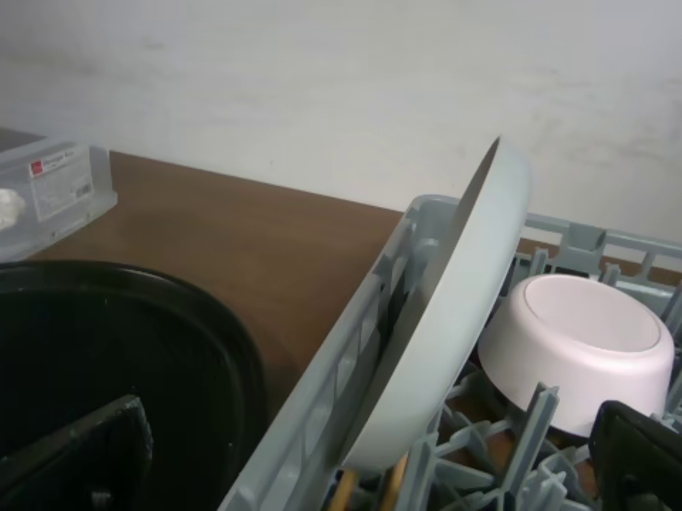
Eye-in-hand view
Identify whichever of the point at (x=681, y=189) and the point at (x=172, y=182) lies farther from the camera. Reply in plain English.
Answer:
It's the point at (x=172, y=182).
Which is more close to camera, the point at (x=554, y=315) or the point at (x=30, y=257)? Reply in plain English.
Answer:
That would be the point at (x=554, y=315).
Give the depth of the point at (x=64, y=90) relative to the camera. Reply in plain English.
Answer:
29.7 in or so.
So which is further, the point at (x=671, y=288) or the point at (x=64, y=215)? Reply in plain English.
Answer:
The point at (x=64, y=215), by depth.
